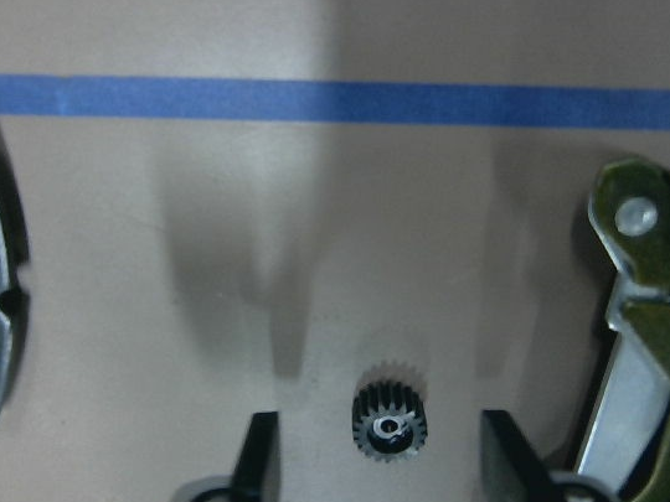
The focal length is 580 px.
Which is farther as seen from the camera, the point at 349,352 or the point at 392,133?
the point at 349,352

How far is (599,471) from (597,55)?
11.5cm

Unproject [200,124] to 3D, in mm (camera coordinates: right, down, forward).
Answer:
(-33, -31, 141)

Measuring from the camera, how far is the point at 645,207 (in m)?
0.130

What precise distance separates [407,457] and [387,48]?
11.4 centimetres

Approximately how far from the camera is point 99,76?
0.137m

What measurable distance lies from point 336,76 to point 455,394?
98mm

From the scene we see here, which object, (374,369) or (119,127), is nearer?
(119,127)

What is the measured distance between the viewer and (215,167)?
0.477 feet

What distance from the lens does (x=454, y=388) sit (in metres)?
0.170

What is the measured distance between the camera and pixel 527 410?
0.567 ft

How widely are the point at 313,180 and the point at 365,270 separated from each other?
0.029 meters

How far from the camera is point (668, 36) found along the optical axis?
13.3 centimetres

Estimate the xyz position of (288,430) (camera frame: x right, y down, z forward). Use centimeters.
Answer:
(-1.4, 5.5, 17.7)

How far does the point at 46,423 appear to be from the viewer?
176 mm

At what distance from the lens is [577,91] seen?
138 millimetres

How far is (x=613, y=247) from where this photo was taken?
137mm

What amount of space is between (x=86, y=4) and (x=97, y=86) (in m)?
0.018

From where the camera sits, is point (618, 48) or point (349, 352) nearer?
point (618, 48)

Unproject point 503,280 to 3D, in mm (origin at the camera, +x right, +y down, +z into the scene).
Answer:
(46, 8, 157)

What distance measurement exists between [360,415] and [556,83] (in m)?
0.103
